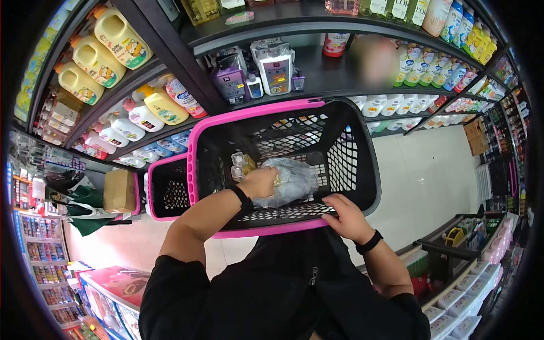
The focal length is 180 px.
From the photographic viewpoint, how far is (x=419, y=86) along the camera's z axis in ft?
1.837

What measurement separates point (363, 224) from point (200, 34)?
0.614m

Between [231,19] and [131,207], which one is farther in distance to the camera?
[131,207]

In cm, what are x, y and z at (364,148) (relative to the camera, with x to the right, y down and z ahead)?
(28.3, -5.7, 48.6)

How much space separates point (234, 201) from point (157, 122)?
1.558 feet

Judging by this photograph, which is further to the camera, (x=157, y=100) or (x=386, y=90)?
(x=386, y=90)

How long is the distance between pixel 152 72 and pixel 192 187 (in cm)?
35.8

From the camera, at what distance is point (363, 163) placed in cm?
50.5

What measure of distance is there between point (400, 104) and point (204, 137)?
1050 millimetres

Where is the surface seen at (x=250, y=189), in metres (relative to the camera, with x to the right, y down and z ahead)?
(-0.058, 0.060, 0.454)

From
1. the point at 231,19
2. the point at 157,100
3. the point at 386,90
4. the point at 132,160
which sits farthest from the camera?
the point at 132,160

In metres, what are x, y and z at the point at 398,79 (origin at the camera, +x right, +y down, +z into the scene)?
(0.512, -0.358, 0.505)

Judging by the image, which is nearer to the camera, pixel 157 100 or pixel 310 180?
pixel 157 100

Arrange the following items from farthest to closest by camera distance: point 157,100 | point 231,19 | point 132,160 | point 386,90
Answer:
point 132,160, point 386,90, point 157,100, point 231,19

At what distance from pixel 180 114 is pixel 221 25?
0.379 m

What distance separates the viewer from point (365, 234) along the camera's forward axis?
0.343 m

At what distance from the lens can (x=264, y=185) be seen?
485 mm

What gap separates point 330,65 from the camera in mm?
684

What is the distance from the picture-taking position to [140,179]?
100.2cm

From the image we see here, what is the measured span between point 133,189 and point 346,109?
131.9cm

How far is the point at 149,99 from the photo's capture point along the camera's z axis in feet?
1.477

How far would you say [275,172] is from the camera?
547 millimetres

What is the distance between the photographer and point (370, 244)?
33.6 centimetres
